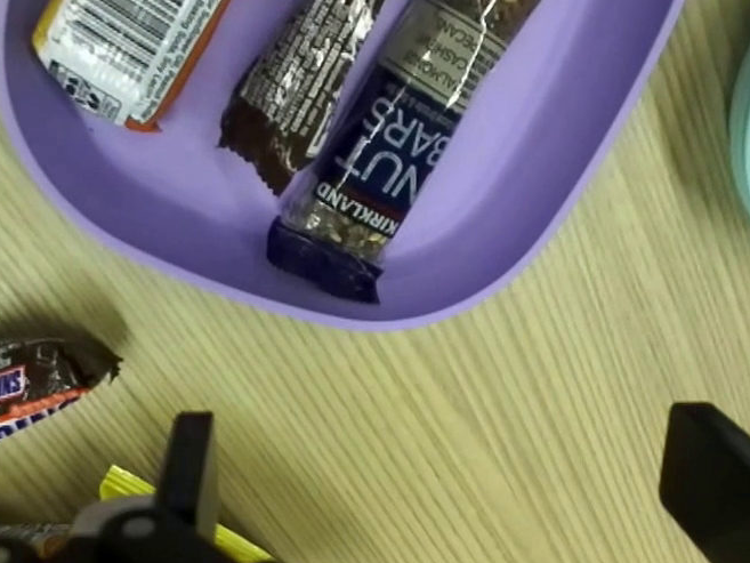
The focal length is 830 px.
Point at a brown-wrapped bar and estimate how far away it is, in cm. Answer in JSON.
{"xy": [309, 59], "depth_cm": 23.3}
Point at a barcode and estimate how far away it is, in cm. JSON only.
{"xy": [139, 31], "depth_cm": 22.9}
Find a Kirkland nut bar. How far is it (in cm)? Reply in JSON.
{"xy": [384, 151], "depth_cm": 25.7}
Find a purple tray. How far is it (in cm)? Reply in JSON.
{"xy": [186, 215], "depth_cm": 27.9}
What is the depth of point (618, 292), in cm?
32.2
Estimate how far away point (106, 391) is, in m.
0.311
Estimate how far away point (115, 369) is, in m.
0.293
